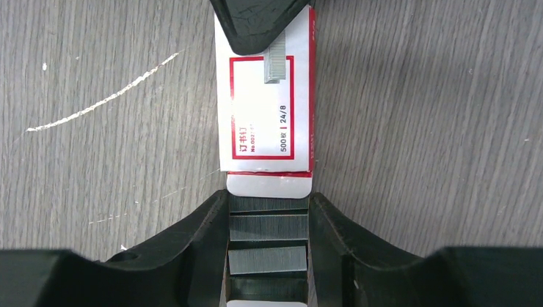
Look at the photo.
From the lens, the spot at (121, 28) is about 0.142 metres away.
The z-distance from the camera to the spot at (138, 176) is 0.151 metres.
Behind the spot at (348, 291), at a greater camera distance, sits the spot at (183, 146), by 0.087 metres.
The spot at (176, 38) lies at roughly 0.142 metres from the camera.
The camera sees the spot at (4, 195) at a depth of 0.154 metres.
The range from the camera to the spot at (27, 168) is 0.151 metres.
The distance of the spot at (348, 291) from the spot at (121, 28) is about 0.141 metres.
